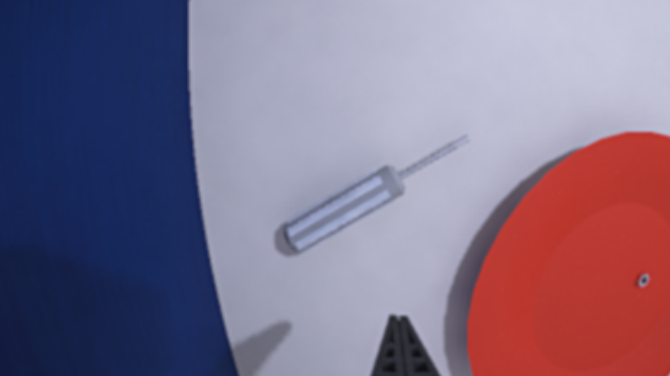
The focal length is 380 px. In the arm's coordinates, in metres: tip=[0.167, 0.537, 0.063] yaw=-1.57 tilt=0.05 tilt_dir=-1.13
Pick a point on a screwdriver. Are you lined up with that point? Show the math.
Screwdriver: pixel (353, 203)
Where the gripper would land: (383, 241)
Gap right in the image: about -0.019 m
Gap up in the image: about 0.029 m
Image right, in the arm's axes = (cos(yaw), sin(yaw)) = (cos(-1.57), sin(-1.57)) = (0.001, -1.000)
Image up, in the arm's axes = (-sin(yaw), cos(yaw)) = (1.000, 0.001)
Move = gap right * image right + gap up * image up = -0.019 * (0.001, -1.000) + 0.029 * (1.000, 0.001) = (0.029, 0.019) m
Goal = tip + move = (0.167, 0.537) + (0.029, 0.019) = (0.196, 0.556) m
Length of the move = sqrt(0.029^2 + 0.019^2) = 0.035 m
Lined up (within 0.02 m)? 0.035 >= 0.02, so no
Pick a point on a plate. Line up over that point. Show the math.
Plate: pixel (583, 289)
Where the gripper would land: (383, 241)
Gap right in the image: about 0.153 m
Gap up in the image: about -0.037 m
Image right, in the arm's axes = (cos(yaw), sin(yaw)) = (cos(-1.57), sin(-1.57)) = (0.001, -1.000)
Image up, in the arm's axes = (-sin(yaw), cos(yaw)) = (1.000, 0.001)
Move = gap right * image right + gap up * image up = 0.153 * (0.001, -1.000) + (-0.037) * (1.000, 0.001) = (-0.037, -0.153) m
Goal = tip + move = (0.167, 0.537) + (-0.037, -0.153) = (0.130, 0.384) m
Length of the move = sqrt((-0.037)^2 + (-0.153)^2) = 0.157 m
Lined up already (within 0.02 m)? 0.157 >= 0.02, so no
